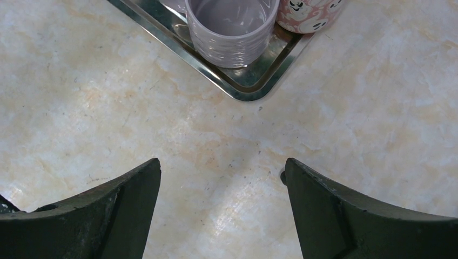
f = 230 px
what's the side-to-side gap from the fingers to the steel tray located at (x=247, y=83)
No need to be exact.
Answer:
3 centimetres to the right
Estimate the distance from the camera to the steel tray. No need to be exact.
Answer:
30 centimetres
Given the gripper's current pointing direction, how far ahead of the fingertips is the white patterned cup located at (x=231, y=24)? No need to be exact.
Answer:
22 centimetres
